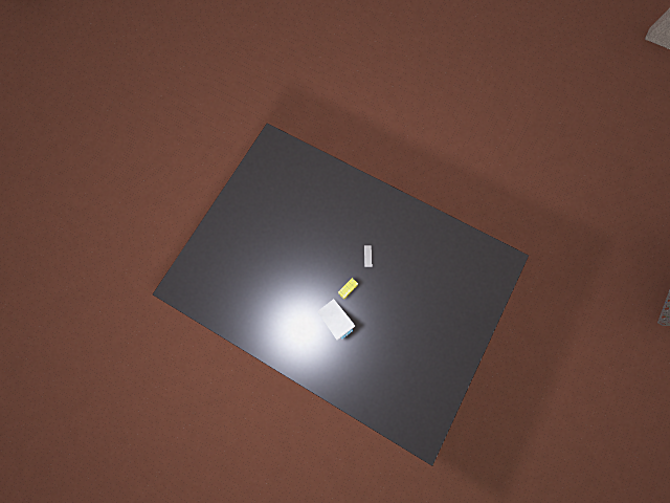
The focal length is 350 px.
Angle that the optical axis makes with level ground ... 77 deg
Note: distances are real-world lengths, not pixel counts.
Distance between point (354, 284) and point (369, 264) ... 97 mm
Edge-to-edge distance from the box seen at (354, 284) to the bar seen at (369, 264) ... 62 mm
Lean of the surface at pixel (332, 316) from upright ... 49 deg
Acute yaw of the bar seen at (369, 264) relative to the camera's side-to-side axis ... 89 deg
